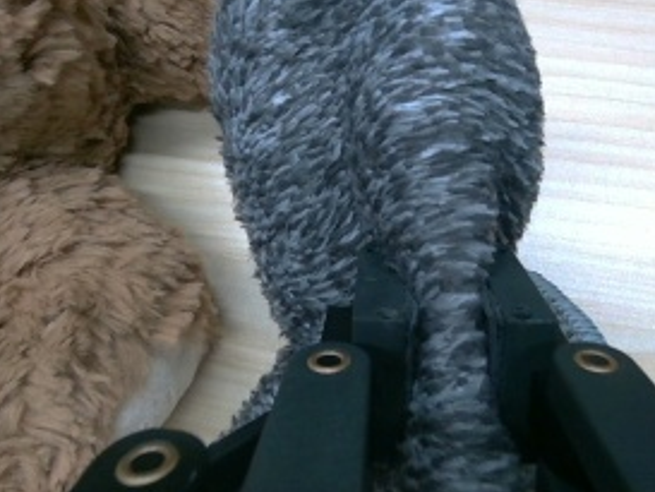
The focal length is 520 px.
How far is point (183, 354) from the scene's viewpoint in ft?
0.49

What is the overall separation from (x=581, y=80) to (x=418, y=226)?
0.533 feet

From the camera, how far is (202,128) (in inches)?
8.74

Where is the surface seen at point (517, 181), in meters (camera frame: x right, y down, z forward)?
(0.034, -0.012, 0.090)

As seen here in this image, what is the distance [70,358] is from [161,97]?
0.12 meters

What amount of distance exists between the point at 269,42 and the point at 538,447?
82mm

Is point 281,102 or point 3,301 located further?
point 3,301

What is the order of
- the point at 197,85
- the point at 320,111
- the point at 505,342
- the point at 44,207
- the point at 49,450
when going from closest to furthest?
the point at 505,342, the point at 320,111, the point at 49,450, the point at 44,207, the point at 197,85

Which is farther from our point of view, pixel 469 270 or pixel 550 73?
pixel 550 73

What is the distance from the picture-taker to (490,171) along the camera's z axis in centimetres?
8.5

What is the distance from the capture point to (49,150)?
0.17m

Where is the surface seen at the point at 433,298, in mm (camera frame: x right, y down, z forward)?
(17, 8, 82)

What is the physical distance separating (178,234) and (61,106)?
0.162 feet

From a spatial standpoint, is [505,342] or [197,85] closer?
[505,342]

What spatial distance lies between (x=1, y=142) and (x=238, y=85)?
87mm

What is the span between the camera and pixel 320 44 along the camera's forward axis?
0.314ft

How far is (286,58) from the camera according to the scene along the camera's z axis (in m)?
0.10

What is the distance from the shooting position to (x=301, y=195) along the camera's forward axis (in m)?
0.10

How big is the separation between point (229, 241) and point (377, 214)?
11.6cm

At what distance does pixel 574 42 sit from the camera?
212mm

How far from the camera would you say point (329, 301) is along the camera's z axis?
10.1 cm

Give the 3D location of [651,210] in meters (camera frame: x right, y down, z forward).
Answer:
(0.116, -0.013, 0.175)

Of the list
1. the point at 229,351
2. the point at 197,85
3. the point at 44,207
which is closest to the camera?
the point at 44,207
